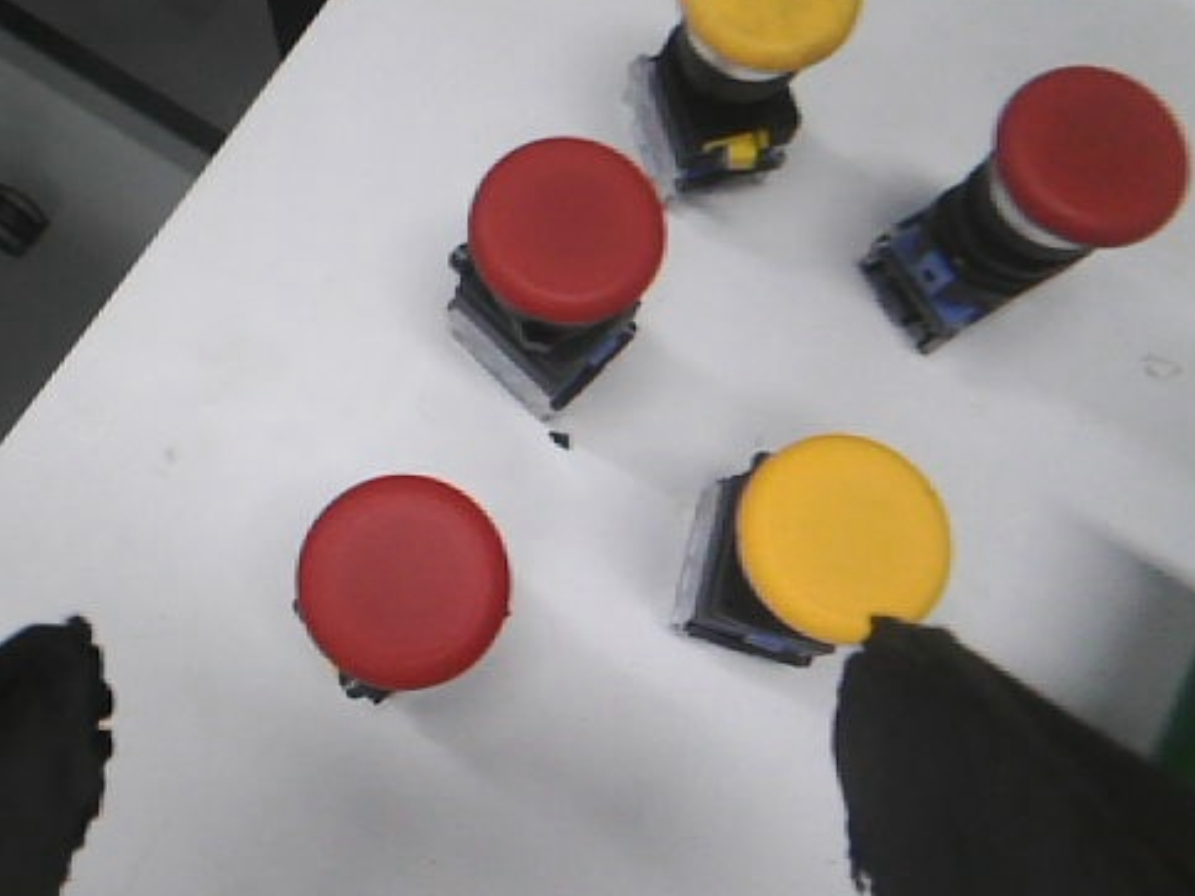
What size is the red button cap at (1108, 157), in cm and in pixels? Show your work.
Physical size ≈ 3.8 cm
Edge pixels: (995, 157), (1186, 157)
Apparent size = 1186 − 995 = 191 px
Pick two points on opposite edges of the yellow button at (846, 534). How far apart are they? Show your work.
Physical size ≈ 3.8 cm
Edge pixels: (745, 571), (941, 500)
Apparent size = √((941 − 745)² + (571 − 500)²) = 208 px
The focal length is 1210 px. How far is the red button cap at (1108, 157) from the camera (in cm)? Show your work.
Distance = focal length × physical size ÷ apparent size = 1210 × 3.8 ÷ 191 = 24.1 cm
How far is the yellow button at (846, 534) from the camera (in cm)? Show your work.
Distance = focal length × physical size ÷ apparent size = 1210 × 3.8 ÷ 208 = 22.1 cm
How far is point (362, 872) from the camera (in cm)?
27.3
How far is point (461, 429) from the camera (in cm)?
29.9
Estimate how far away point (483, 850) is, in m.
0.28
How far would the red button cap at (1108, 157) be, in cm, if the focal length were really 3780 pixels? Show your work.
Distance = focal length × physical size ÷ apparent size = 3780 × 3.8 ÷ 191 = 75.2 cm
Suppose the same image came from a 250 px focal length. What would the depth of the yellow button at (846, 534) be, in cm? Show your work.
Distance = focal length × physical size ÷ apparent size = 250 × 3.8 ÷ 208 = 4.6 cm
